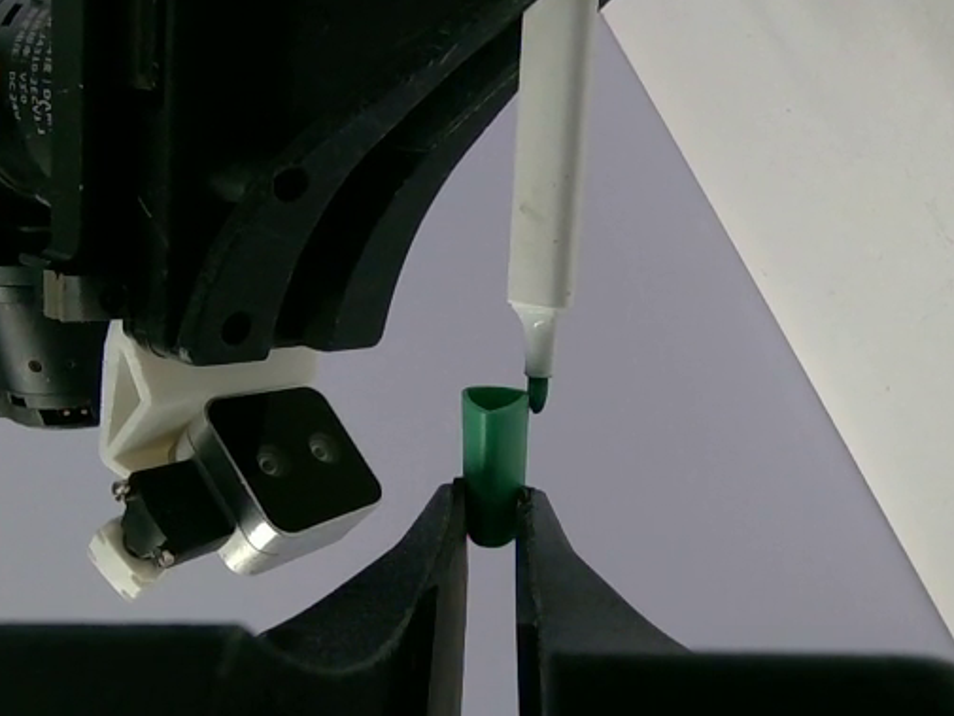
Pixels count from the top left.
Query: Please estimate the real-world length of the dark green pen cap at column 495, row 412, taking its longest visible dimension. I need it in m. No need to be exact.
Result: 0.03 meters
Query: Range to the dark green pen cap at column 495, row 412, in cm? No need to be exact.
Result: 13 centimeters
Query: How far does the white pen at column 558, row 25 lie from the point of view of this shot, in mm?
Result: 119 millimeters
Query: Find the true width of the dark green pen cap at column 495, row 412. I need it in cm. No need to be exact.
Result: 1 centimeter
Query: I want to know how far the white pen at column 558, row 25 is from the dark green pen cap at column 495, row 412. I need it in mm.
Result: 65 millimeters
